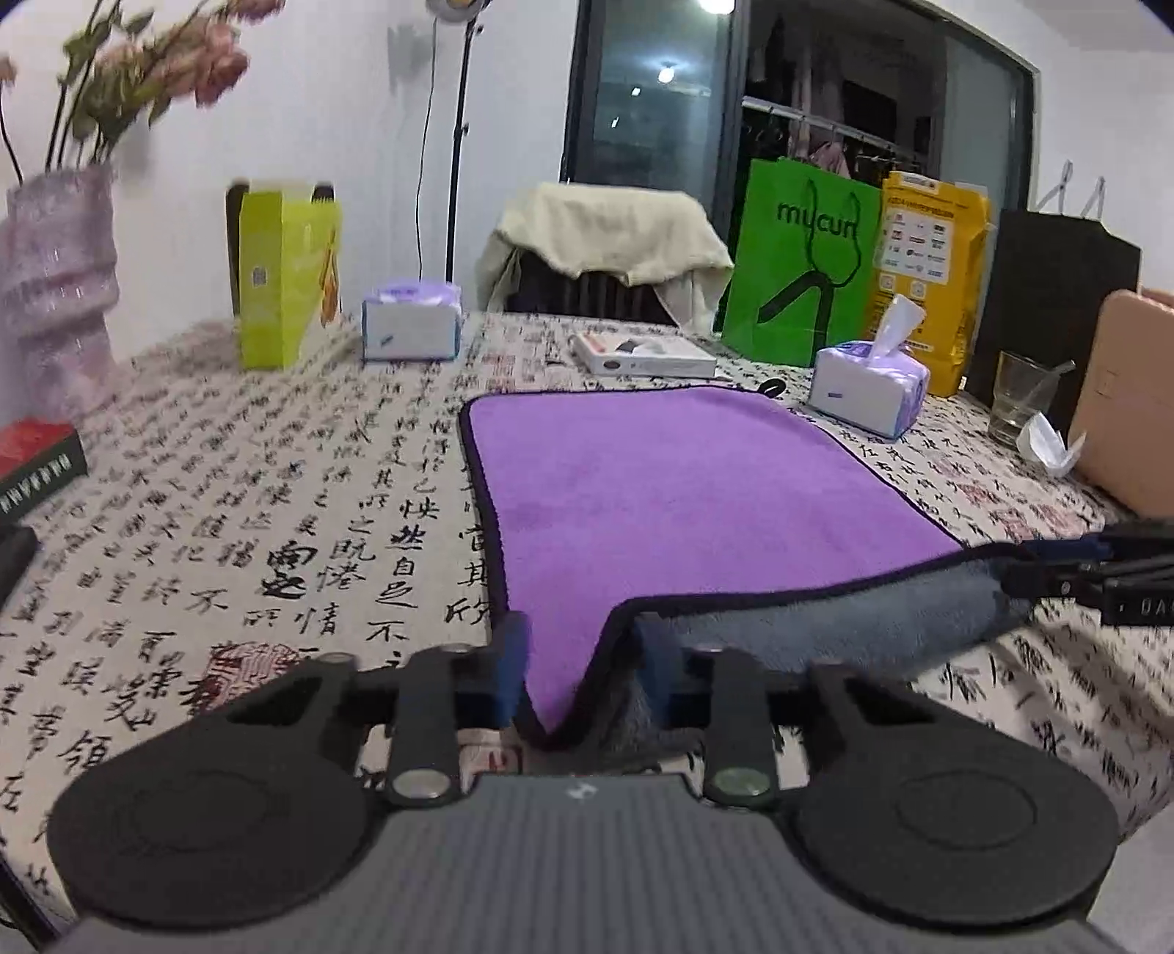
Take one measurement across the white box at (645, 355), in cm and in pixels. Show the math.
Real span ≈ 14.8 cm
Opposite edges: (577, 353), (715, 358)
Apparent span = sqrt((715 - 577)^2 + (358 - 353)^2) = 138 px
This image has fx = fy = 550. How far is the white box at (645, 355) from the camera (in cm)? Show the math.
Distance = focal length * real span / apparent span = 550 * 14.8 / 138 = 59.0 cm
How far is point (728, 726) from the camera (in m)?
0.07
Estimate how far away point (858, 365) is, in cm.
47.1
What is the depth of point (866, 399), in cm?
47.3
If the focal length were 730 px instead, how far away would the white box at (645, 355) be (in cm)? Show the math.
Distance = focal length * real span / apparent span = 730 * 14.8 / 138 = 78.3 cm
